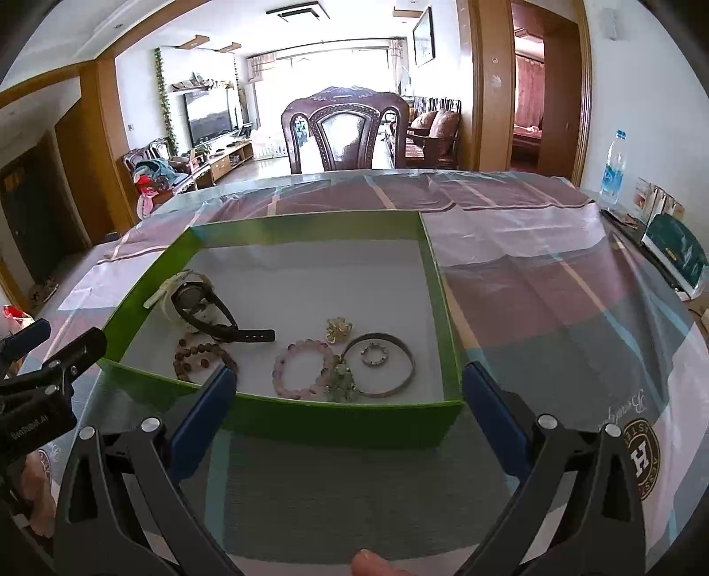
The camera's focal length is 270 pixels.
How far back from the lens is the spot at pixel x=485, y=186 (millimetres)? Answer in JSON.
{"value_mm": 513}

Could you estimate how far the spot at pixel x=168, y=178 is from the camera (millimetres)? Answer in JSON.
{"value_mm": 2233}

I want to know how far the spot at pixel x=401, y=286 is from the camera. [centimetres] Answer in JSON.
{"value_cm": 27.7}

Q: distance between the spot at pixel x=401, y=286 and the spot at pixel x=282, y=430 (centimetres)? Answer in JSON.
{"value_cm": 18.4}

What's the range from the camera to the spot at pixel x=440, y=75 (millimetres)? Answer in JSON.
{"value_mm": 2289}

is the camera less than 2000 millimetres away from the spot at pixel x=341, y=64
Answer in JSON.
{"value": false}

